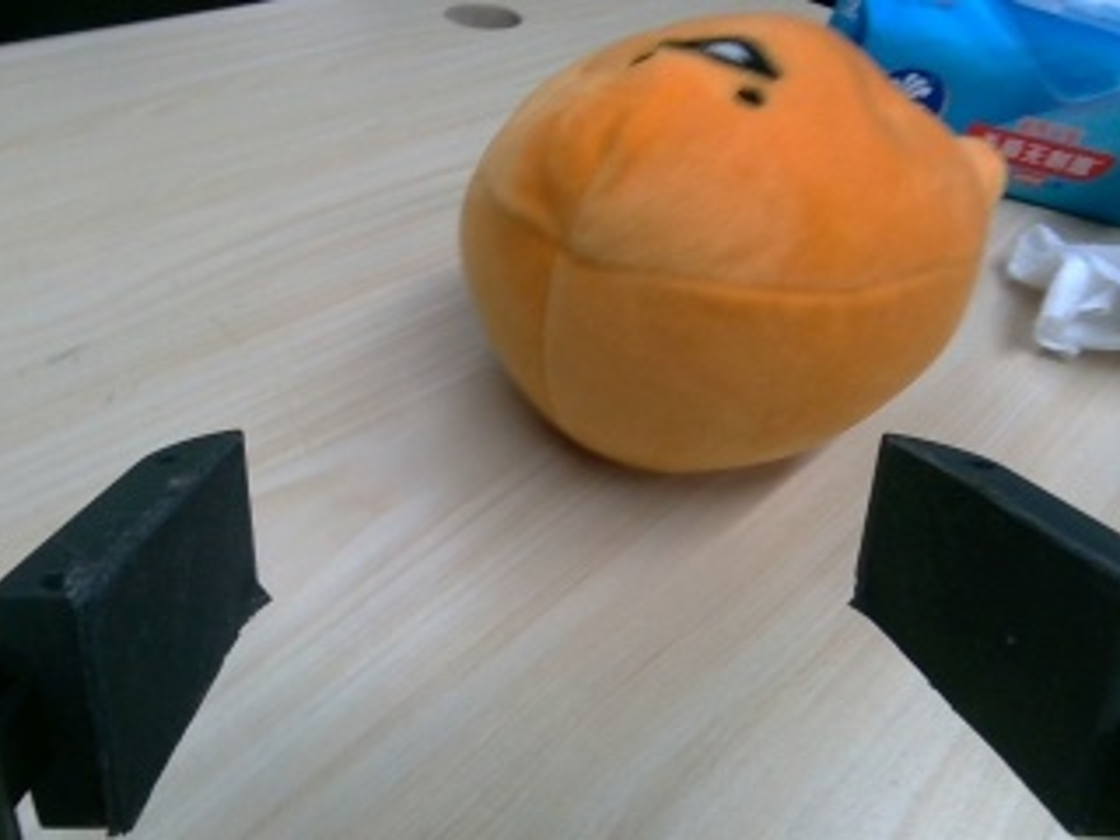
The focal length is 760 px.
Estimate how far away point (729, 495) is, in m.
0.215
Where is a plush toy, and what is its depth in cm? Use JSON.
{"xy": [729, 229], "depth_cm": 14.5}
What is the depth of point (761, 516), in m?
0.211
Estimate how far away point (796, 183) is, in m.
0.145
